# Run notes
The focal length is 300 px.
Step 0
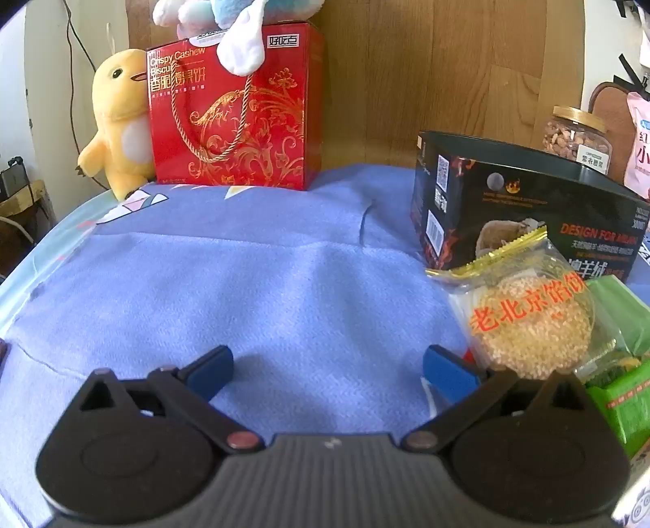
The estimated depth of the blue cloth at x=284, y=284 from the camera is 19.3 cm.
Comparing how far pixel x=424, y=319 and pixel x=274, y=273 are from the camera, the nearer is pixel x=424, y=319.
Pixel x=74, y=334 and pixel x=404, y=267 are 24.2 cm apart.
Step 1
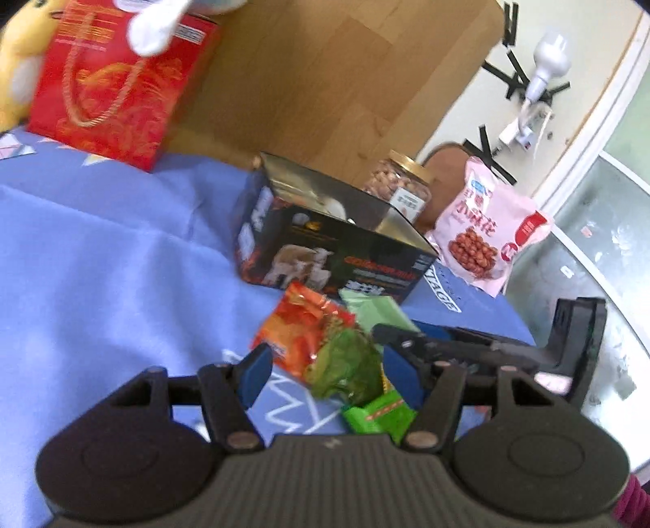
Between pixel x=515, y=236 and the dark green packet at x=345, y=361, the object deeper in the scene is pixel x=515, y=236.
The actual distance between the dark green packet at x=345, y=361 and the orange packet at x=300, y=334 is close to 4.2 cm.
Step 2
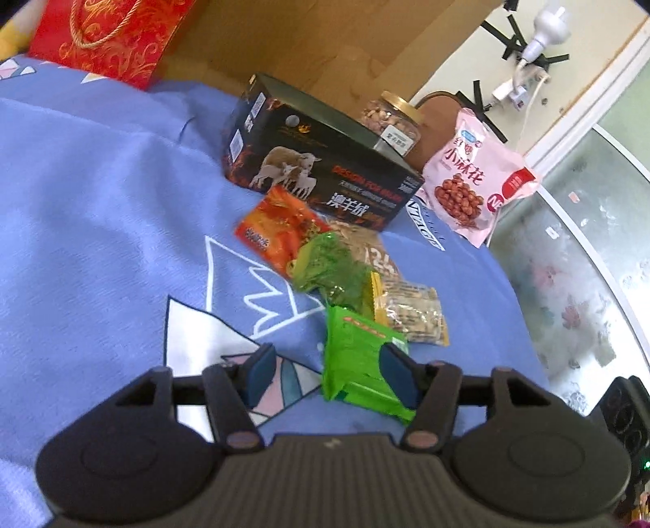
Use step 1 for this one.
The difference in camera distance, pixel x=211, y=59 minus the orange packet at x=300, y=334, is 7.9 cm.
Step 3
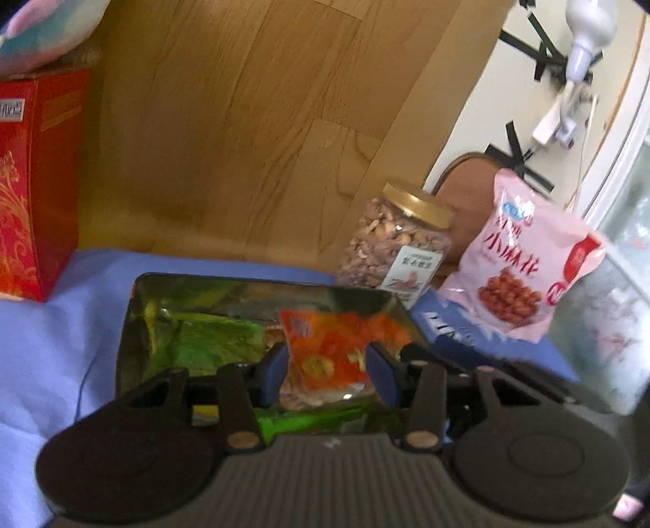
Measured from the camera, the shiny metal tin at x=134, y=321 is 14.3 cm away.
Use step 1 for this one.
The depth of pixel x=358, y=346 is 24.9 cm.
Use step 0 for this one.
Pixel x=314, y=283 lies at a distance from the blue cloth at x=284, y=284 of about 1.9 cm.
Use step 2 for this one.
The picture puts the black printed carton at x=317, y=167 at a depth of 26.2 cm.
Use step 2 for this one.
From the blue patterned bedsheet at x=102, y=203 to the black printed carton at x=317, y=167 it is 18.4 cm.
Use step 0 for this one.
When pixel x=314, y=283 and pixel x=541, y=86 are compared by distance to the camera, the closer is pixel x=314, y=283.
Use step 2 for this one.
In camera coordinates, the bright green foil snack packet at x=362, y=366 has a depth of 17.3 cm.
